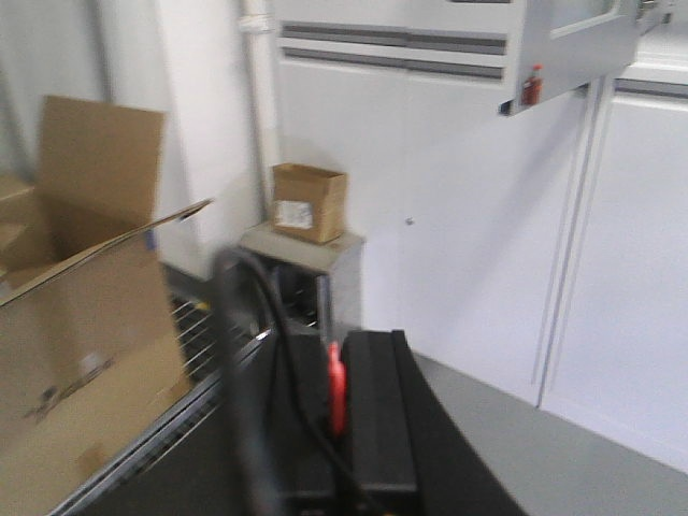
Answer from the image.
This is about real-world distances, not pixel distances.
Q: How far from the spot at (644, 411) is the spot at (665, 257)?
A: About 16.0 inches.
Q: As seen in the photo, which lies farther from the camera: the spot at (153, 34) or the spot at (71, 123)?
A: The spot at (153, 34).
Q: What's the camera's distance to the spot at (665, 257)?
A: About 42.3 inches.
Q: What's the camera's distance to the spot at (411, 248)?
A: About 58.1 inches.
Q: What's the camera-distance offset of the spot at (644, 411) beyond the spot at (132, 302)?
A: About 8.3 inches.
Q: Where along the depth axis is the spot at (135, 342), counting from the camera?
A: About 42.0 inches.
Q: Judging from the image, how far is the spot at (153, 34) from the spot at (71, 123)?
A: About 16.2 inches.
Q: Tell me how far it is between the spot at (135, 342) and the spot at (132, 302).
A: About 3.5 inches.
